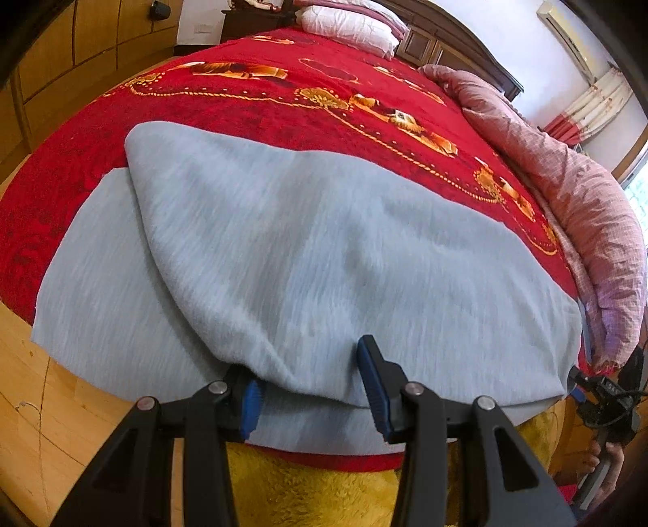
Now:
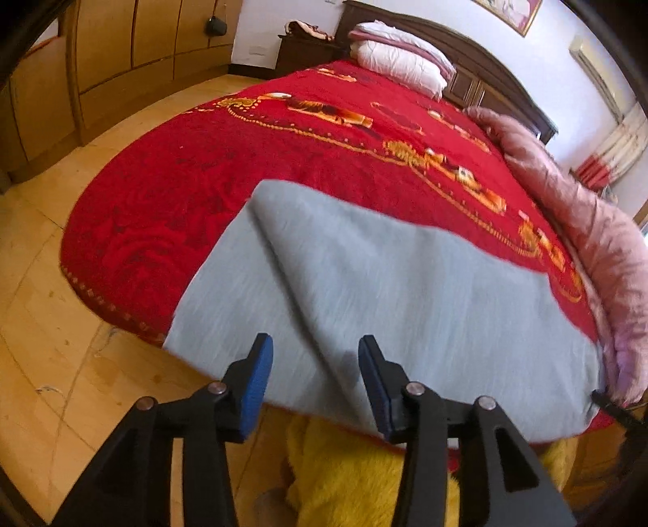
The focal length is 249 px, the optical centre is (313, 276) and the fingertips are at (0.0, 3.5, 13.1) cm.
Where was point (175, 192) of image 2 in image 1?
[52, 185]
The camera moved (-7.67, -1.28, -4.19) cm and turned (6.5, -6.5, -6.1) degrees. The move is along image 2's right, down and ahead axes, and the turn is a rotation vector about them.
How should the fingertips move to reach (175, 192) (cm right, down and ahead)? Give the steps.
In image 1: (52, 185)
Lens distortion: too large to triangulate
Estimated depth ≈ 18.0 cm
Right of the camera ≈ -11.7 cm
Down from the camera ≈ -7.2 cm
From the fingertips = (right, down, depth) - fingertips = (-11.7, -7.2, 18.0) - (0.0, 3.5, 13.1) = (-11.7, -10.7, 4.9) cm
Between the fingers? no
